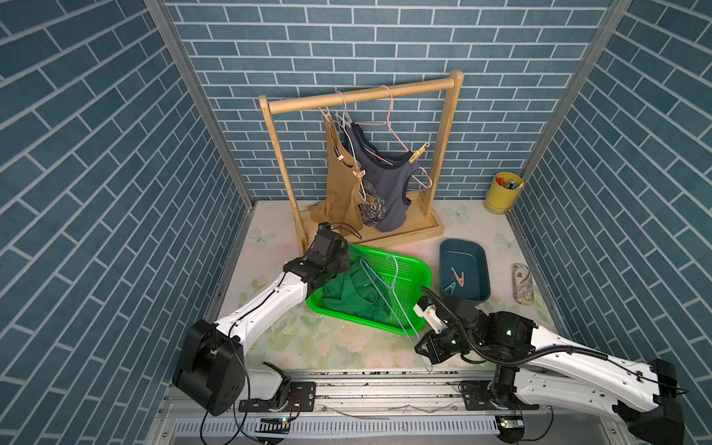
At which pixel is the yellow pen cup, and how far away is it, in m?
(505, 187), 1.157 m
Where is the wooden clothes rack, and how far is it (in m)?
(429, 224), 1.156 m
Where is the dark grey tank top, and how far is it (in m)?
(384, 200), 1.001 m
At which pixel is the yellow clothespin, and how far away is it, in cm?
(415, 156), 77.1 cm
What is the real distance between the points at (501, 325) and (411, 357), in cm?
38.5
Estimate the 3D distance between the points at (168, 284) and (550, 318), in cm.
117.8
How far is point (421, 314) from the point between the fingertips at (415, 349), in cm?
10.3
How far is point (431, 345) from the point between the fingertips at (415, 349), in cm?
10.7
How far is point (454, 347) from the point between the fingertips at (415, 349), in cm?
13.6
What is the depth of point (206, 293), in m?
0.95
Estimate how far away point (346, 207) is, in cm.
93.1
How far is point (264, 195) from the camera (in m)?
1.24
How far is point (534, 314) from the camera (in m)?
0.91
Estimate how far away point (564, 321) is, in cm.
93.8
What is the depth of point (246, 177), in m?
1.17
